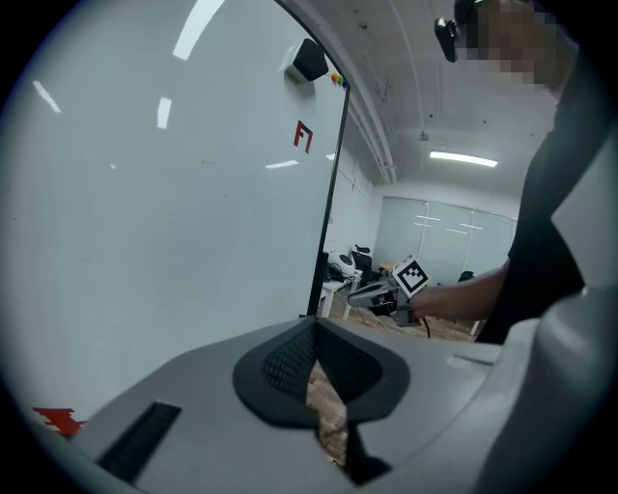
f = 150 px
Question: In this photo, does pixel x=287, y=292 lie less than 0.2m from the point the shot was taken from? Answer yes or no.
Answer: no

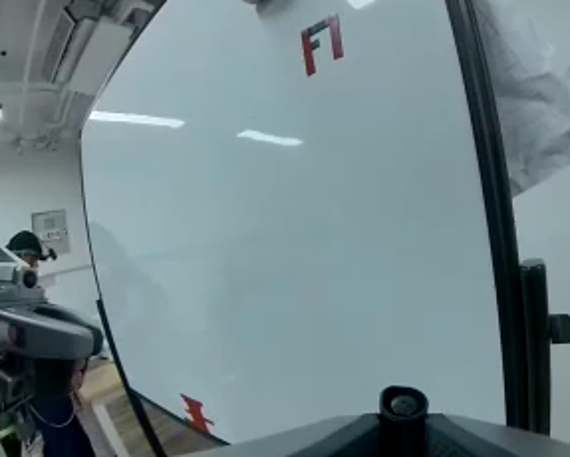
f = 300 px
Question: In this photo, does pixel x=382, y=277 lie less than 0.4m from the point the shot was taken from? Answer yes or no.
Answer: yes

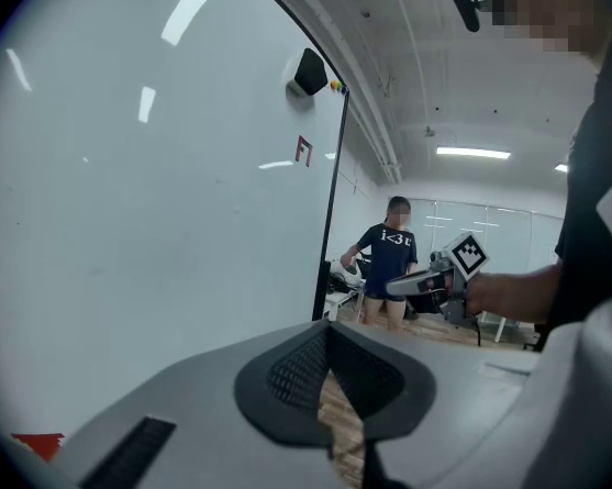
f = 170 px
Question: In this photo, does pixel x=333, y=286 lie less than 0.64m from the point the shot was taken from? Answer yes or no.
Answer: no

